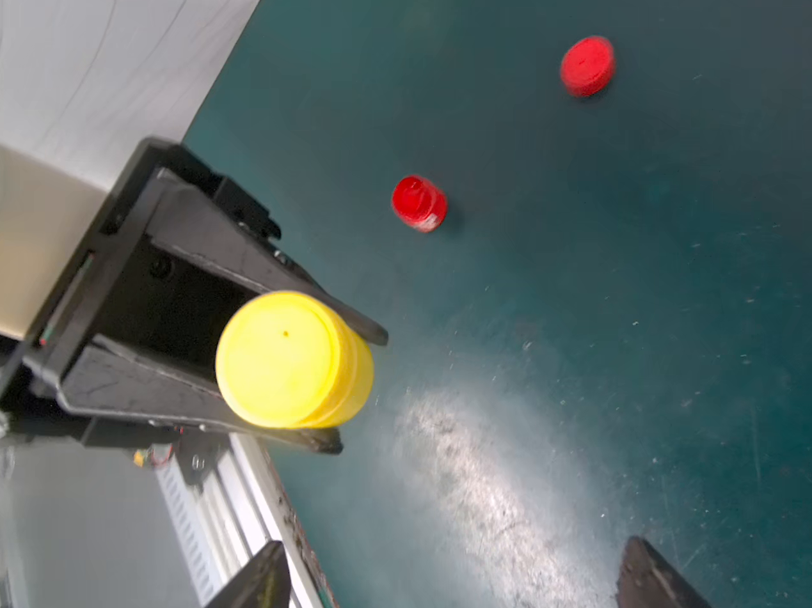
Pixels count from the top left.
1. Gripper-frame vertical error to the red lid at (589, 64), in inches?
4.1 up
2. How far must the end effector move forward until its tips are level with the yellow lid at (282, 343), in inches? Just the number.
1.3
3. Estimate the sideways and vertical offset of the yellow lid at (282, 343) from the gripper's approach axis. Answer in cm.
4.2 to the left and 3.4 up
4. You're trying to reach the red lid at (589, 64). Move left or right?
right
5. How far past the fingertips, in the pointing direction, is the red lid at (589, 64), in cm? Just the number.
28.3
